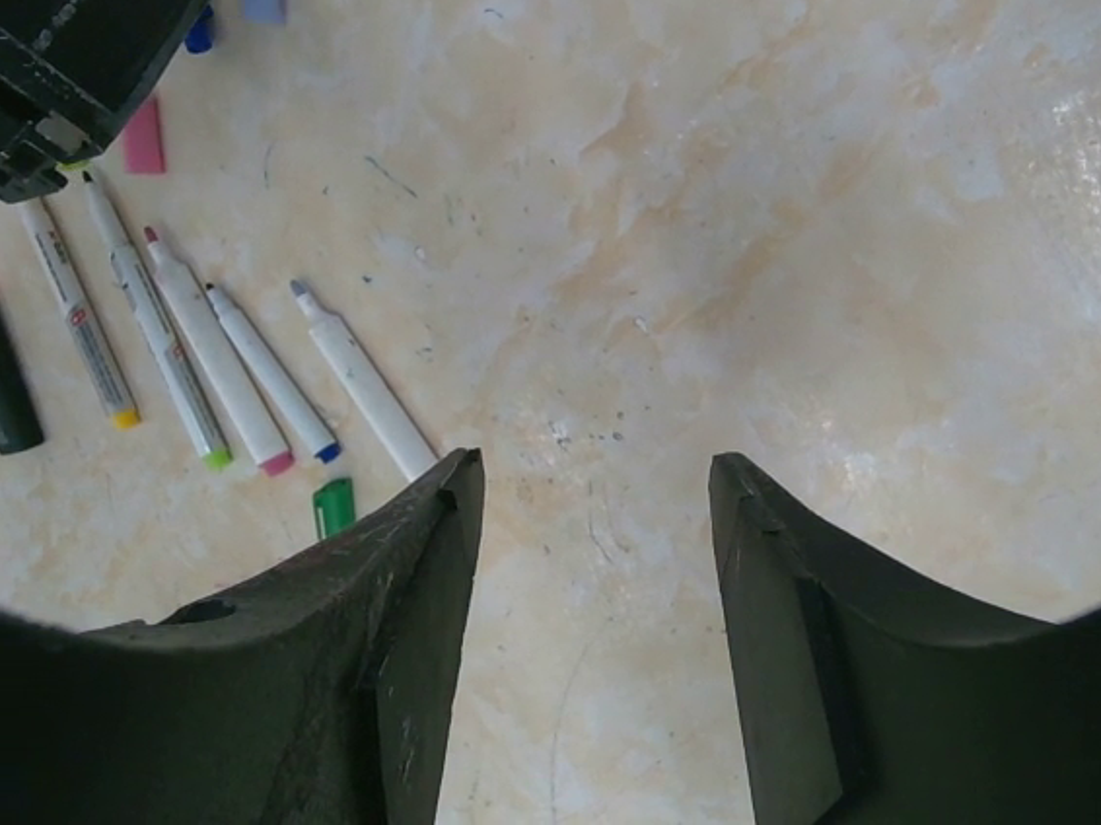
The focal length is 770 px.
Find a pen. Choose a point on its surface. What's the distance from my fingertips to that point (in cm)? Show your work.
Where the fingertips would meet: at (599, 468), depth: about 14.9 cm
Pen: at (201, 425), depth: about 31.7 cm
Ahead = object depth - fingertip depth = 31.7 - 14.9 = 16.8 cm
Right of the fingertips: about -17.1 cm
Down from the fingertips: about 0.5 cm
Total distance = sqrt(ahead^2 + right^2 + down^2) = sqrt(16.8^2 + (-17.1)^2 + 0.5^2) = 24.0 cm
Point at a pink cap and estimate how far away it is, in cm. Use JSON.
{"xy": [279, 464], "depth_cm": 30.7}
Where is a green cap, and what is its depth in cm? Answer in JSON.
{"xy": [335, 499], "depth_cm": 29.8}
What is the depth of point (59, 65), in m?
0.196
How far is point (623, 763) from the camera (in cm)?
28.8
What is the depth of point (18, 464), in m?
0.381
